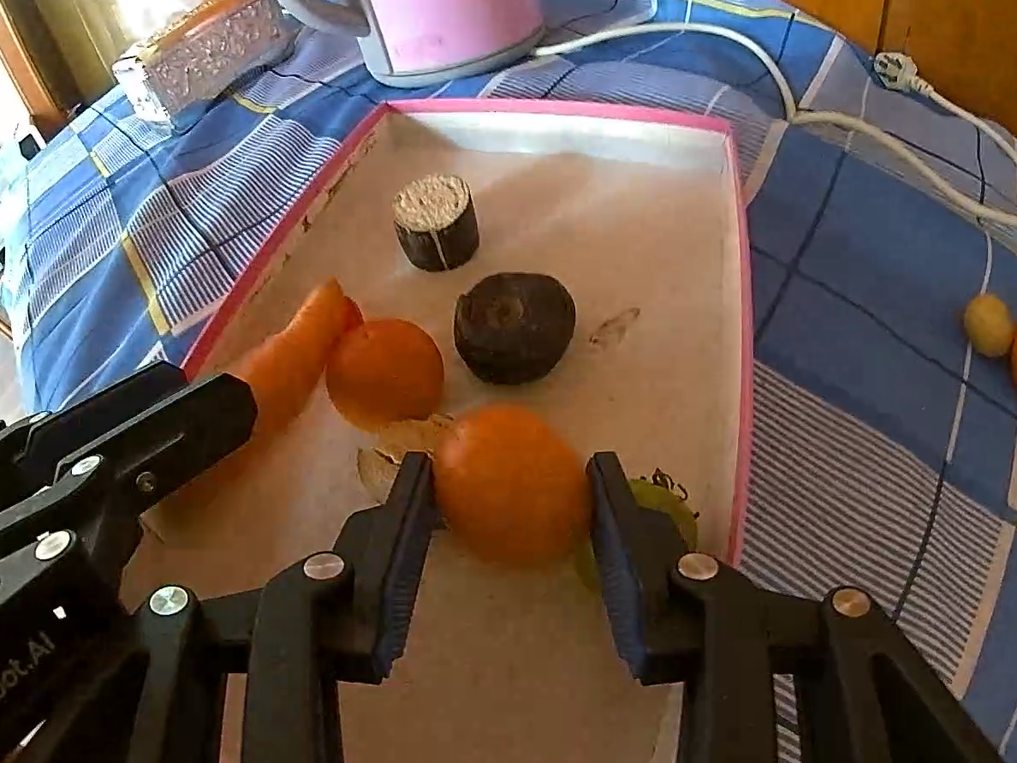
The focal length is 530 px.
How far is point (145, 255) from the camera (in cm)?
27.6
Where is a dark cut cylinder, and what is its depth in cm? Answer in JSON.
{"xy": [436, 224], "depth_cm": 20.3}
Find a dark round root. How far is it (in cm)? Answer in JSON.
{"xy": [514, 340], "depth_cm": 17.0}
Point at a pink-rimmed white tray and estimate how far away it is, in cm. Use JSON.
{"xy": [740, 284], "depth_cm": 16.5}
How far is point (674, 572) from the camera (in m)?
0.075
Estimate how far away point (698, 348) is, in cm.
18.2
